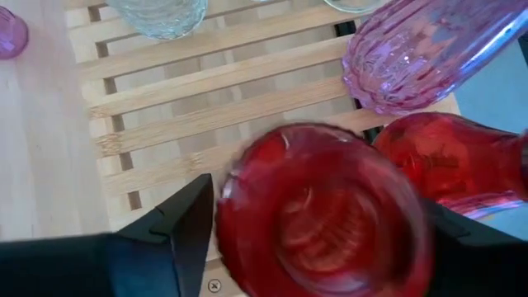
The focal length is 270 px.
Find: distance between gripper tips and the pink vase near x=426, y=41. Tell me briefly. Answer: The pink vase near x=426, y=41 is located 11.3 centimeters from the end effector's fingertips.
how far to the red vase near x=323, y=232 from the fingertips
Tell me briefly. Answer: Distance from the claw tips to the red vase near x=323, y=232 is estimated at 4.0 centimeters.
